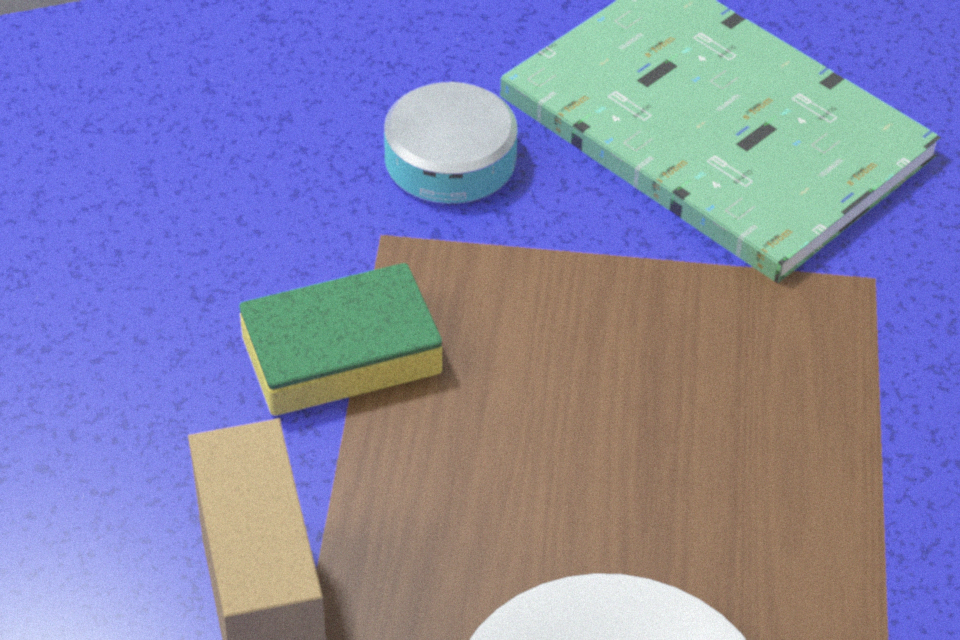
estimated depth of the book seen at x=722, y=125 (m): 1.34
range to the point at x=806, y=161 (m): 1.32
closer to viewer the box seen at x=255, y=535 vs the sponge seen at x=340, y=338: box
direct distance the book seen at x=722, y=125–the sponge seen at x=340, y=338 (m): 0.31
